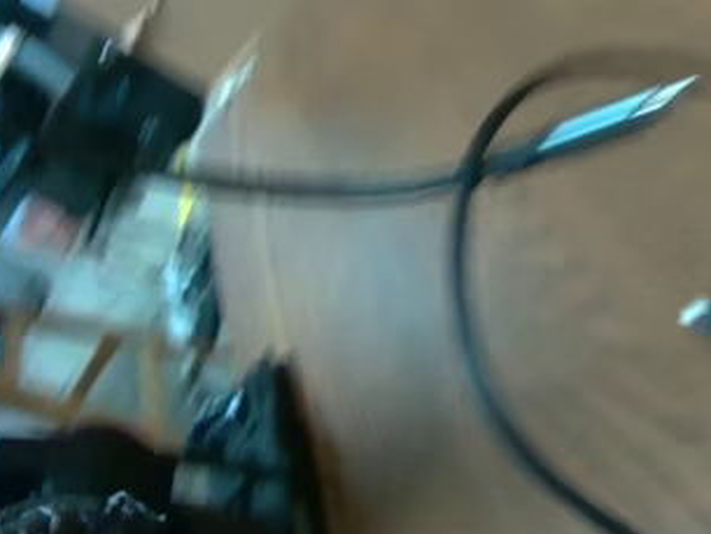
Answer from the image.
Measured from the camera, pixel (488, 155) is 453 mm away.
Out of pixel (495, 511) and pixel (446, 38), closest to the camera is pixel (495, 511).
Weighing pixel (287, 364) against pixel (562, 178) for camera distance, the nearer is pixel (562, 178).
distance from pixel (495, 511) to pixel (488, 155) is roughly 212 mm
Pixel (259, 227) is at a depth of 658 mm.
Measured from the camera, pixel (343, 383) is 476 mm away.
